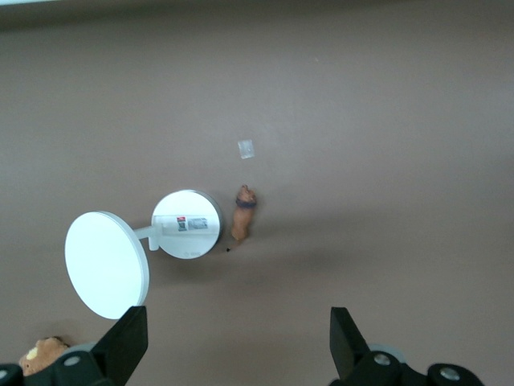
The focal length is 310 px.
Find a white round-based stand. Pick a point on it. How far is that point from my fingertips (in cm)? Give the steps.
Where the fingertips would meet: pixel (239, 314), depth ≈ 16.4 cm
White round-based stand: pixel (106, 257), depth ≈ 32.5 cm
Forward = object depth - fingertip depth = 32.5 - 16.4 = 16.1 cm
Right of the fingertips ≈ -15.0 cm
Down from the fingertips ≈ 0.2 cm
Distance = √(forward² + right² + down²) = √(16.1² + (-15.0)² + 0.2²) = 22.0 cm
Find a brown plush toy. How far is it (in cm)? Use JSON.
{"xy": [49, 349], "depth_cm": 56.7}
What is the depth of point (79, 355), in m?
0.107
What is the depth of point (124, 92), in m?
0.544
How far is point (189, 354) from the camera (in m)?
0.588
